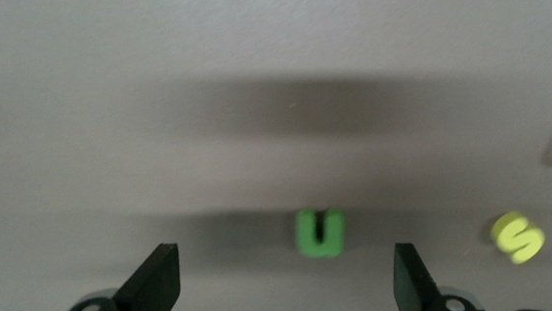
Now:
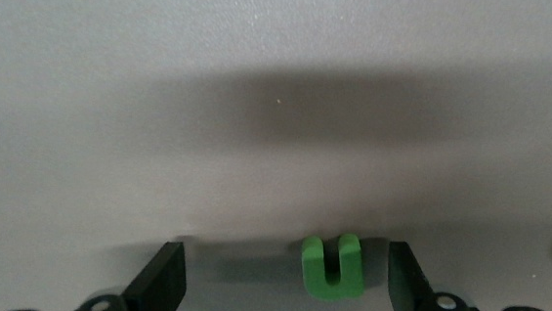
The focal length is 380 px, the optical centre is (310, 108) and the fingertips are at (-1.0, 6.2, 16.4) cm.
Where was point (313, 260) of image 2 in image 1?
[306, 226]
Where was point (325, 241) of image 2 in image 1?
[317, 212]
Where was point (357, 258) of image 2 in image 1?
[341, 226]
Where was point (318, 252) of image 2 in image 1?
[310, 221]
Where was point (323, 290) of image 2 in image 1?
[312, 249]
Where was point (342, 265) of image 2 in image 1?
[328, 231]
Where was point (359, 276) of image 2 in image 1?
[341, 240]
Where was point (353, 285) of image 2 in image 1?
[336, 246]
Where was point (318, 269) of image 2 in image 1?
[310, 233]
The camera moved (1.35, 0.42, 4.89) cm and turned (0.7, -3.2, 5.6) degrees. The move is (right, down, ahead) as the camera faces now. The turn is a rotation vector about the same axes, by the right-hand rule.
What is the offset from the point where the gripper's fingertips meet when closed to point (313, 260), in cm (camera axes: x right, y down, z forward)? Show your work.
In image 1: (306, 226)
Lens distortion: small
Corrected for the turn = (306, 226) rotated by (-0.7, 3.2, -5.6) degrees = (339, 230)
Shift in y = 230 − 260 = -30 px
Pixels from centre = 230 − 108 = 122 px
Depth = (focal length × move down − pixels from centre × move ahead) / shift = (380 × 0.42 − 122 × 4.89) / (-30) = (159.6 − 596.58) / (-30) = -436.98 / (-30) = 14.6 cm
Right of the camera = (x − centre x) × depth / focal length = (313 − 310) × 14.6 / 380 = 0.1 cm
Down from the camera = (y − centre y) × depth / focal length = (260 − 108) × 14.6 / 380 = 5.8 cm
Offset = (right, down, depth) − fingertips = (0.1, 5.8, 14.6) − (-1.0, 6.2, 16.4) = (1.1, -0.4, -1.8) cm
Between the fingers? yes
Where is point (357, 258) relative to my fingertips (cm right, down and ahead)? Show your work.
In image 1: (341, 226)
Lens distortion: small
Corrected for the turn = (341, 226) rotated by (-0.7, 3.2, -5.6) degrees = (374, 227)
Shift in y = 227 − 258 = -31 px
Pixels from centre = 227 − 108 = 119 px
Depth = (focal length × move down − pixels from centre × move ahead) / shift = (380 × 0.42 − 119 × 4.89) / (-31) = (159.6 − 581.91) / (-31) = -422.31 / (-31) = 13.6 cm
Right of the camera = (x − centre x) × depth / focal length = (357 − 310) × 13.6 / 380 = 1.7 cm
Down from the camera = (y − centre y) × depth / focal length = (258 − 108) × 13.6 / 380 = 5.4 cm
Offset = (right, down, depth) − fingertips = (1.7, 5.4, 13.6) − (-1.0, 6.2, 16.4) = (2.7, -0.8, -2.8) cm
Between the fingers? maybe
